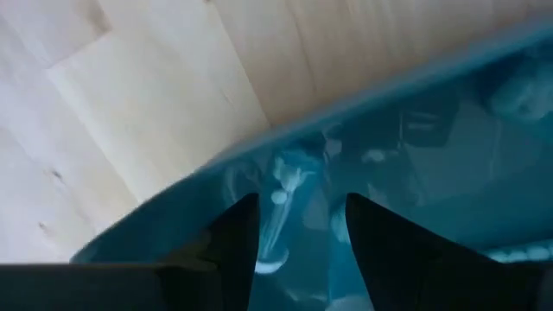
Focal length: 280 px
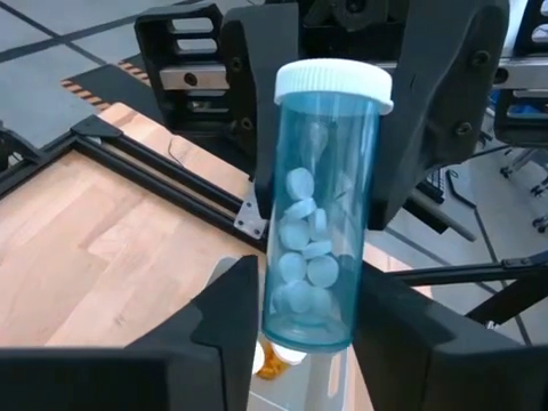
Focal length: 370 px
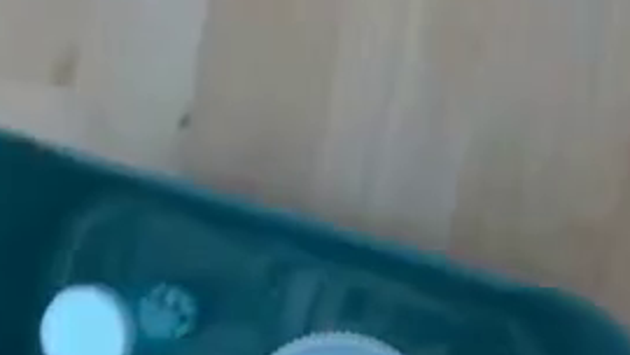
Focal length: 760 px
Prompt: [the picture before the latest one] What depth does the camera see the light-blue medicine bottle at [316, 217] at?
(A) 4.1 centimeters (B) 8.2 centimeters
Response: (B)

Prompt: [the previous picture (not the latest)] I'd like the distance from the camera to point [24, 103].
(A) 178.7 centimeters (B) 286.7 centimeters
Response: (A)

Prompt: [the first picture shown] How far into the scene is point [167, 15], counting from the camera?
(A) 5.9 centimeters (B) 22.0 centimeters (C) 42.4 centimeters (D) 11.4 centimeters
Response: (D)

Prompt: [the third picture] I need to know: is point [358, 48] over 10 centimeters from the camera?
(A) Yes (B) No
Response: (A)

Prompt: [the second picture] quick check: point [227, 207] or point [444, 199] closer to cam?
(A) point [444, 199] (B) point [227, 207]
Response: (B)

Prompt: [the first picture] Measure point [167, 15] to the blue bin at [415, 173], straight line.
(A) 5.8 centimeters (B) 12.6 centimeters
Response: (B)

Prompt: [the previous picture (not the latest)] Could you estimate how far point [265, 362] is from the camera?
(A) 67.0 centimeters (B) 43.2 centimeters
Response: (B)

